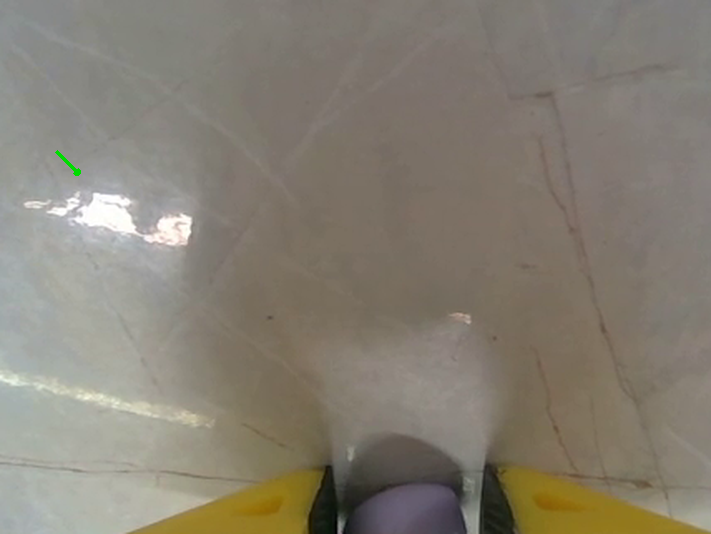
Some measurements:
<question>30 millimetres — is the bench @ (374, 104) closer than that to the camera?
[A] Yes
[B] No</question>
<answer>[B] No</answer>
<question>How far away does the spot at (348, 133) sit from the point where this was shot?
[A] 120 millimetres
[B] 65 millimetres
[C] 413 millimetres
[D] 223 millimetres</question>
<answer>[B] 65 millimetres</answer>
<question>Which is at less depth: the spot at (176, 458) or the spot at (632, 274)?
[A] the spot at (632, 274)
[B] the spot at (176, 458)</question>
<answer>[A] the spot at (632, 274)</answer>
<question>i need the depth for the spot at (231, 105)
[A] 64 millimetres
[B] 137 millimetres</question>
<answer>[A] 64 millimetres</answer>
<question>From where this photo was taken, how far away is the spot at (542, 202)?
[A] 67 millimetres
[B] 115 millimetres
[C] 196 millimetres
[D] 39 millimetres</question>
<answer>[A] 67 millimetres</answer>
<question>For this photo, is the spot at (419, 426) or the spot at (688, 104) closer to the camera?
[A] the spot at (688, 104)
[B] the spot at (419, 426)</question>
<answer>[A] the spot at (688, 104)</answer>
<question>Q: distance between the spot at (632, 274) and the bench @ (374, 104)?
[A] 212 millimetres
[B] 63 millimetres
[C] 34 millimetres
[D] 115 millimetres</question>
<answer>[C] 34 millimetres</answer>
